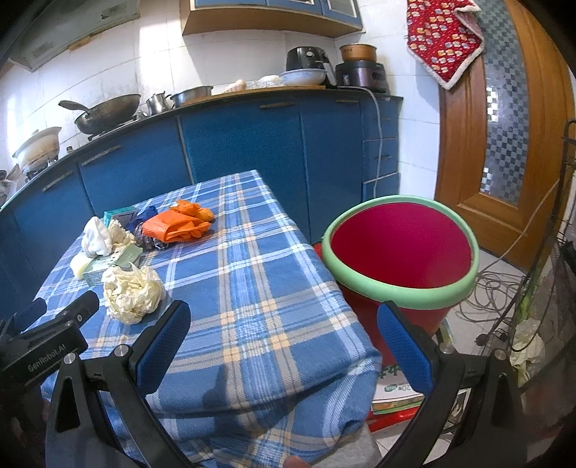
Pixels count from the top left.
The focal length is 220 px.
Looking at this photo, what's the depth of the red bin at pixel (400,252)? About 42 centimeters.
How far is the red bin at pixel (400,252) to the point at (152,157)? About 75 centimeters.
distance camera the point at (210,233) About 31 centimeters.
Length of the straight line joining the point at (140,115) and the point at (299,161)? About 87 centimeters.
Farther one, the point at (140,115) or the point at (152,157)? The point at (140,115).
